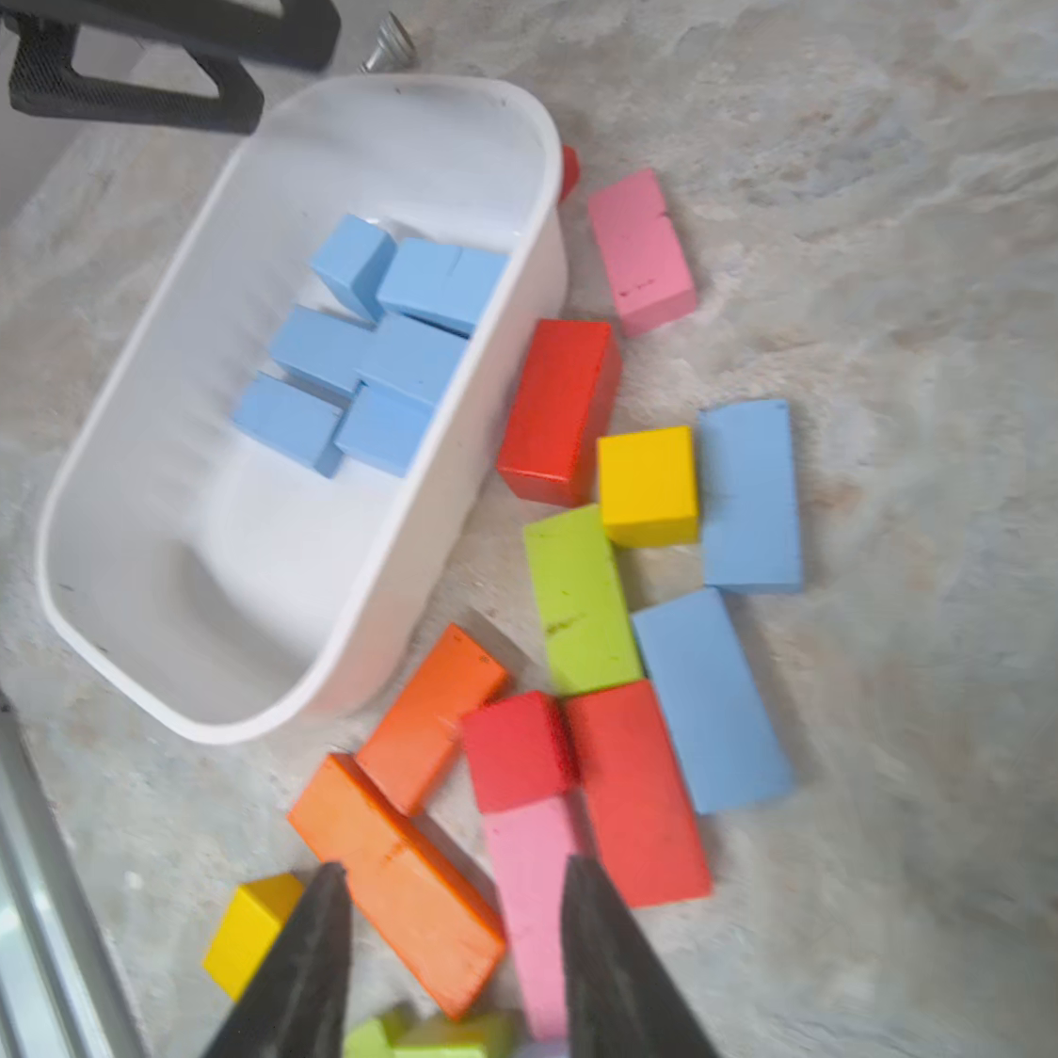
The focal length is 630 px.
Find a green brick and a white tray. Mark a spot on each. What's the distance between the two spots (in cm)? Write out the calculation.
Green brick: at (592, 655), depth ≈ 21.7 cm
White tray: at (234, 581), depth ≈ 30.6 cm
Difference across the image ≈ 15.4 cm
Depth difference = 30.6 - 21.7 = 8.9 cm
Distance = √(difference across the image² + depth difference²) = √(15.4² + 8.9²) = 17.8 cm
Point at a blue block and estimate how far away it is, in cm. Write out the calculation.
Position in the image: (730, 754)
Edge pixels: (665, 719), (756, 687)
Size in pixels = √((756 - 665)² + (719 - 687)²) = 96 px
Real size ≈ 2.9 cm
Depth = focal length · real size / size in pixels = 630 · 2.9 / 96 = 19.0 cm
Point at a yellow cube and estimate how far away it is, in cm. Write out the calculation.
Position in the image: (643, 463)
Edge pixels: (600, 493), (695, 484)
Size in pixels = √((695 - 600)² + (493 - 484)²) = 95 px
Real size ≈ 3.1 cm
Depth = focal length · real size / size in pixels = 630 · 3.1 / 95 = 20.6 cm
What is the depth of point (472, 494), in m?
0.254
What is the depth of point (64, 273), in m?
0.453
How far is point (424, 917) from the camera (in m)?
0.214
